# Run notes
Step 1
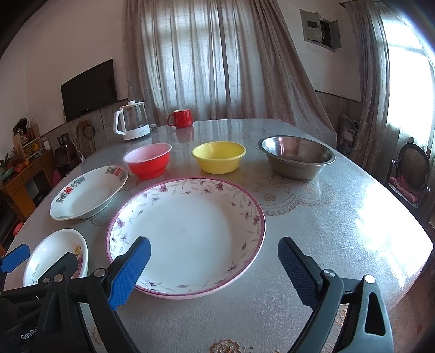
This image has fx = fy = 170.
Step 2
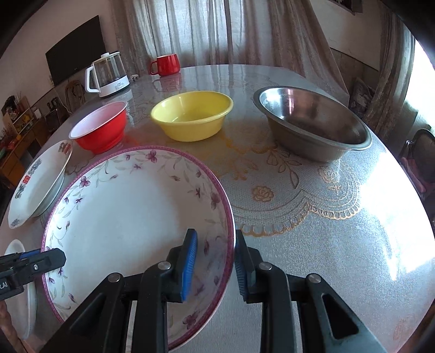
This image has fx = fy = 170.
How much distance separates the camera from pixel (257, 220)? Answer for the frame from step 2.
14.3 centimeters, roughly.
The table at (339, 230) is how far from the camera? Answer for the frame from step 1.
It's 19.1 centimeters away.
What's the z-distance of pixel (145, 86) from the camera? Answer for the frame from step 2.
Looks like 45.2 centimeters.
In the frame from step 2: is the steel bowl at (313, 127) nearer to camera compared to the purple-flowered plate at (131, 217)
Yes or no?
No
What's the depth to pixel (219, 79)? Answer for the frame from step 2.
Roughly 42.0 centimeters from the viewpoint.
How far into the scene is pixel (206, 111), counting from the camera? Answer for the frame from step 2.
24.6 centimeters, roughly.
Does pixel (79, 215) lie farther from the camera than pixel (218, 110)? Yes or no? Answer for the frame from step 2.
No
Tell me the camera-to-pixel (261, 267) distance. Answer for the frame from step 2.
Its depth is about 7.2 centimeters.
